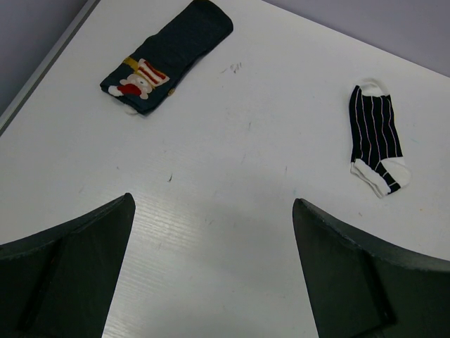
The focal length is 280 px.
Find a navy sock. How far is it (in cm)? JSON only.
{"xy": [165, 60], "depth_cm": 41.7}
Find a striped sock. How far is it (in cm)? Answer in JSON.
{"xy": [376, 137], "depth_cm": 44.0}
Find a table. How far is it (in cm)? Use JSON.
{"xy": [232, 232], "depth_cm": 35.9}
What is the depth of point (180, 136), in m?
0.391
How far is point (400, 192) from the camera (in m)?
0.424
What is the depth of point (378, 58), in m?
0.514
